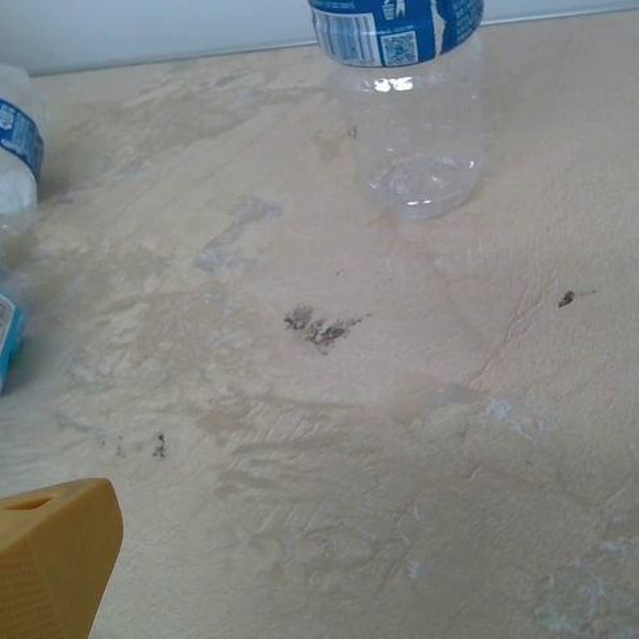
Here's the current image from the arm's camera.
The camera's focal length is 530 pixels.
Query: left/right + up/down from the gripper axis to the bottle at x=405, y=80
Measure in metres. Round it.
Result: 0.01 to the right, 0.06 up
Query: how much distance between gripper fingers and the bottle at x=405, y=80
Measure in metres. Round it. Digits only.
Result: 0.16
